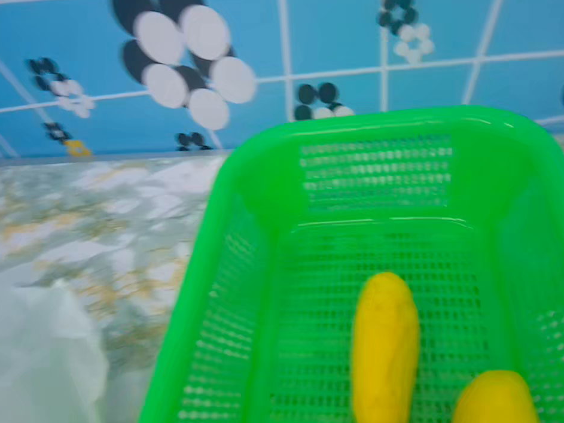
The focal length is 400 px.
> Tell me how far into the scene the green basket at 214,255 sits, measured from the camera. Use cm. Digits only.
30.0
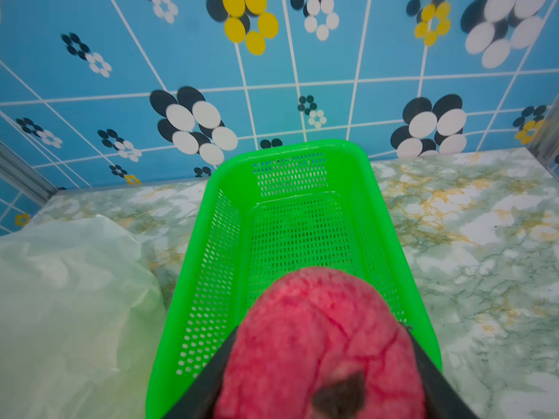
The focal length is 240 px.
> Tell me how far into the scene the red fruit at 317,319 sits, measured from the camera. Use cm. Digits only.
6.8
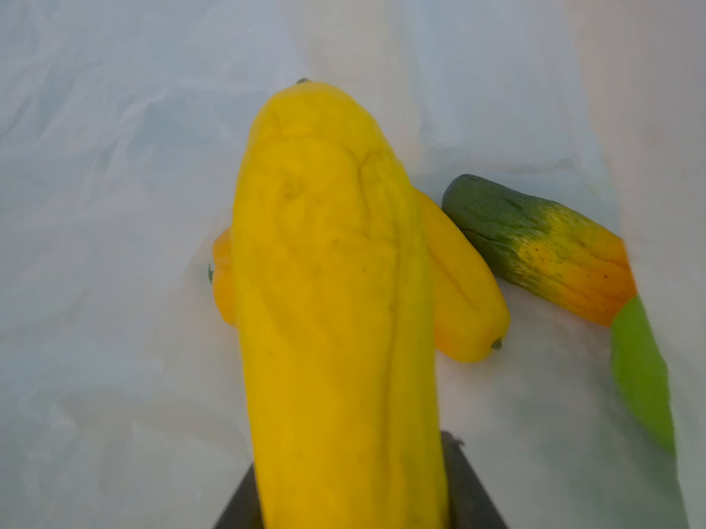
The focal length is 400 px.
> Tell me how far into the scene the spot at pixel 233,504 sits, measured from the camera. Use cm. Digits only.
7.5
